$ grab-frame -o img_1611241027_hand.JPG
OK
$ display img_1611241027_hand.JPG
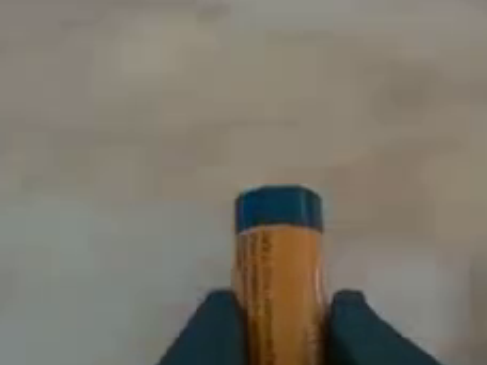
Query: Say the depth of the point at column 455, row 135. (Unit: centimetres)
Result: 13.5 centimetres.
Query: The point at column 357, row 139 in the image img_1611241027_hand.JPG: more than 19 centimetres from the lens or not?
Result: No.
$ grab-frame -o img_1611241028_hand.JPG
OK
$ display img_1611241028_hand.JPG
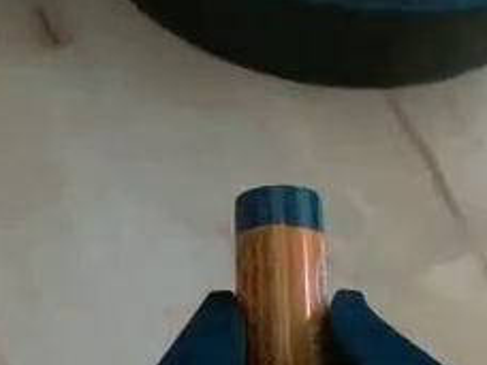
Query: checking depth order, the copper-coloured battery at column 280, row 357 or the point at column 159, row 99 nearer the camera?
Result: The copper-coloured battery at column 280, row 357.
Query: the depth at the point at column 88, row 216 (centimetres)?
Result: 20.1 centimetres.
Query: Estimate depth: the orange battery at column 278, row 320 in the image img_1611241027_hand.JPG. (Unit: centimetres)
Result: 9.6 centimetres.
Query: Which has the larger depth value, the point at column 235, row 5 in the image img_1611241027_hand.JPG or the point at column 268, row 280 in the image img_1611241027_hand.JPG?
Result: The point at column 235, row 5 in the image img_1611241027_hand.JPG.
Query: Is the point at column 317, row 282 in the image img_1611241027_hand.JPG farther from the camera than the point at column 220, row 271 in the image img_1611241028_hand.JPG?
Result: No.
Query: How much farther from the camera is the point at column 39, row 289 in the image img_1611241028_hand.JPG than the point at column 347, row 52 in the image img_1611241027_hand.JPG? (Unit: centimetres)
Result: 4.8 centimetres.
